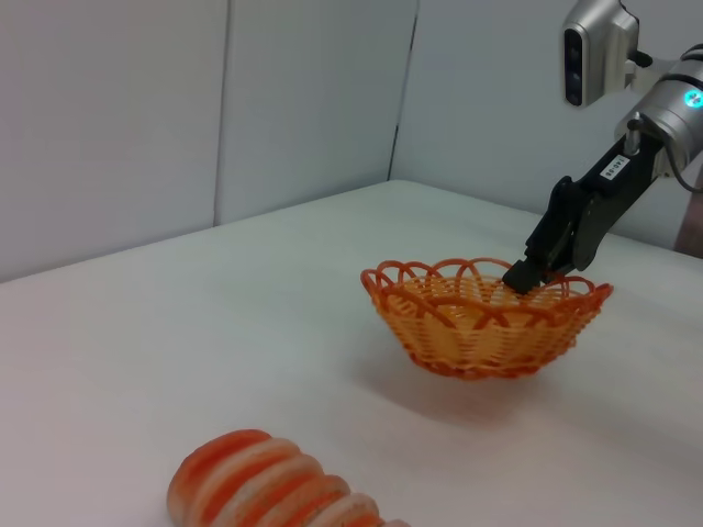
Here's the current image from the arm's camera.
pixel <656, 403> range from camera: 45 cm
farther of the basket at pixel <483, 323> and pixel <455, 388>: pixel <455, 388>
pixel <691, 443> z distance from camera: 41 cm
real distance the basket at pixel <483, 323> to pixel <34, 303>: 29 cm
